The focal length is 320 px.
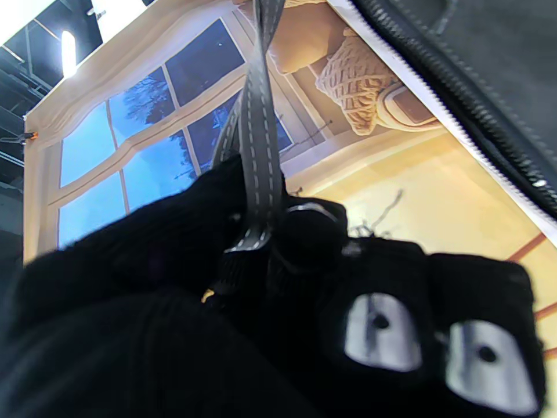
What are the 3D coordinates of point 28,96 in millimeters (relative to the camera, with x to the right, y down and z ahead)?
(-2346, -1052, 2935)

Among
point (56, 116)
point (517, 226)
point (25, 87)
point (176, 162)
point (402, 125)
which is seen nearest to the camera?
point (517, 226)

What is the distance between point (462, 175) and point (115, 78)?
0.994 metres

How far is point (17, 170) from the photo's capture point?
8.565ft

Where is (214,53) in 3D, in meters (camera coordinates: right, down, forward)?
(-0.172, -0.420, 0.857)

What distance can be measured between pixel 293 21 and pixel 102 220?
0.694 meters

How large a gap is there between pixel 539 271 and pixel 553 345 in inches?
4.09

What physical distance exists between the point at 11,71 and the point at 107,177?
3.124m

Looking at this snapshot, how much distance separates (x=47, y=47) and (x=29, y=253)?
402.1 cm

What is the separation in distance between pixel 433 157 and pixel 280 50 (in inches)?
17.81

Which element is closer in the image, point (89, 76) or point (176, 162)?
point (176, 162)

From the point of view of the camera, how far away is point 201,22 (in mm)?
922

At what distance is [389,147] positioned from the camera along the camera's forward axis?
60.3 cm

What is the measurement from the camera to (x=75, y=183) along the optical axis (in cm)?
85.6

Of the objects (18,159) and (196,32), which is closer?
(196,32)

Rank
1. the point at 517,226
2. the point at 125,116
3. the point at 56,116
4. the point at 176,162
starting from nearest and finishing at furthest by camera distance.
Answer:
the point at 517,226
the point at 176,162
the point at 125,116
the point at 56,116

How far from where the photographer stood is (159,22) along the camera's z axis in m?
0.998

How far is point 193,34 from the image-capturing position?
0.918 meters

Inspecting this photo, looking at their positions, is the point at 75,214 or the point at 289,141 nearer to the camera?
the point at 289,141

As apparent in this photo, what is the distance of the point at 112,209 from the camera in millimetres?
763

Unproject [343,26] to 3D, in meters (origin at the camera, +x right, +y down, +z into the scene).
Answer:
(0.160, -0.448, 0.782)

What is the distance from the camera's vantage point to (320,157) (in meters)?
0.629

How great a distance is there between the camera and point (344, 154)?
2.024 ft
